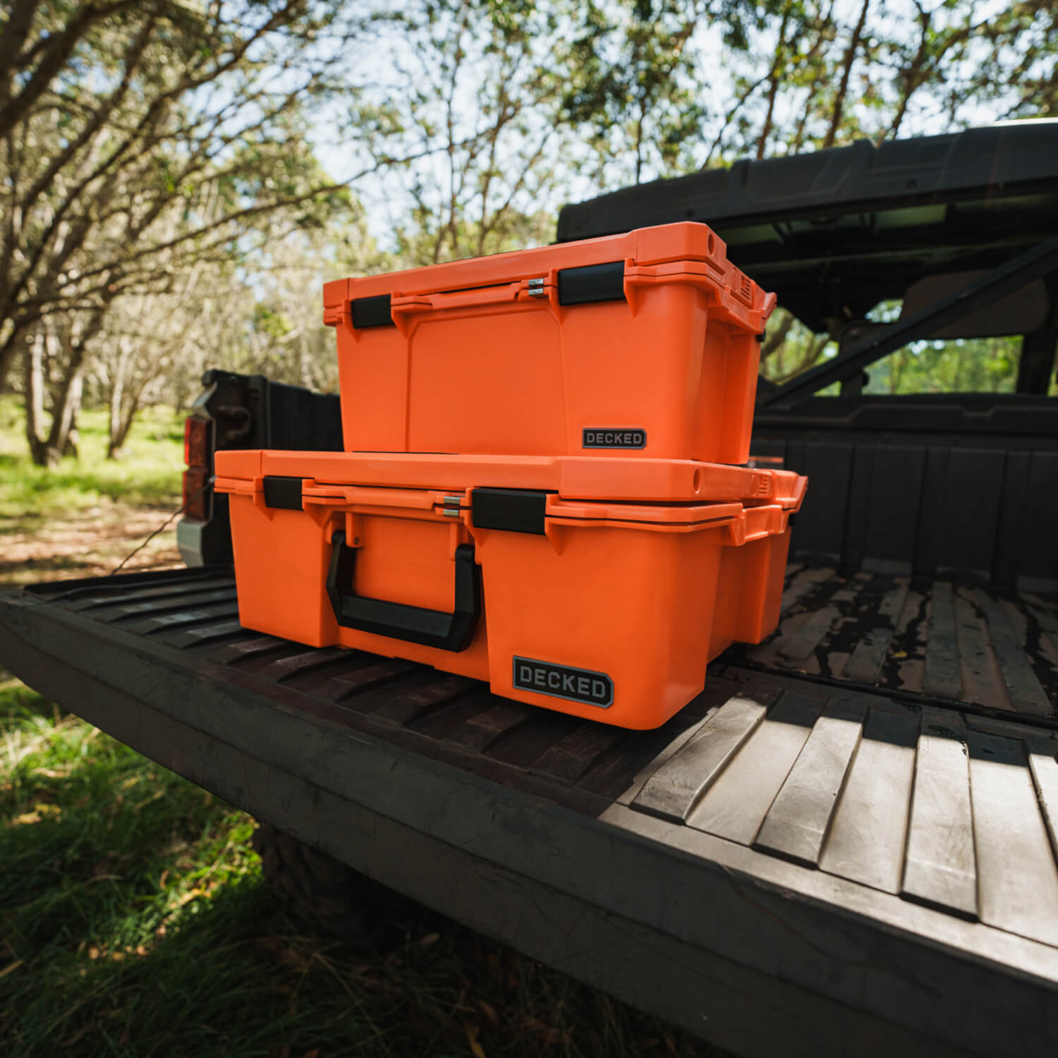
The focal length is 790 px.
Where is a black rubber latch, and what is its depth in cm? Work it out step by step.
Location: (509, 510)
Endpoints: (471, 506), (544, 512)
Size in pixels = √((544 - 471)² + (512 - 506)²) = 73 px
True size ≈ 6.2 cm
Distance from the camera = focal length × true size / size in pixels = 790 × 6.2 / 73 = 67.1 cm
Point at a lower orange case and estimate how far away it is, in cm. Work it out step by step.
Location: (511, 583)
Endpoints: (236, 554), (778, 609)
Size in pixels = √((778 - 236)² + (609 - 554)²) = 545 px
True size ≈ 50.1 cm
Distance from the camera = focal length × true size / size in pixels = 790 × 50.1 / 545 = 72.6 cm
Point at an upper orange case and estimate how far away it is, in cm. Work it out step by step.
Location: (556, 350)
Endpoints: (340, 363), (759, 341)
Size in pixels = √((759 - 340)² + (363 - 341)²) = 420 px
True size ≈ 41.8 cm
Distance from the camera = focal length × true size / size in pixels = 790 × 41.8 / 420 = 78.6 cm
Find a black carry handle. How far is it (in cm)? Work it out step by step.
Location: (401, 613)
Endpoints: (327, 590), (478, 617)
Size in pixels = √((478 - 327)² + (617 - 590)²) = 153 px
True size ≈ 14.9 cm
Distance from the camera = focal length × true size / size in pixels = 790 × 14.9 / 153 = 76.9 cm
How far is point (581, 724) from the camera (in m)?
0.684
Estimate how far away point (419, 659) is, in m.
0.801
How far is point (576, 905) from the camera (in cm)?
52.3
